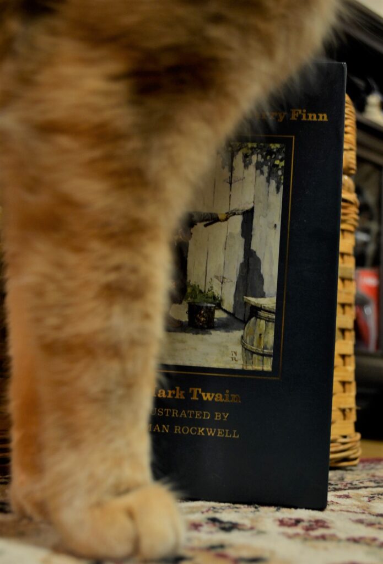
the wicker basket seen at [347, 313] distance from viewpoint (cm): 56
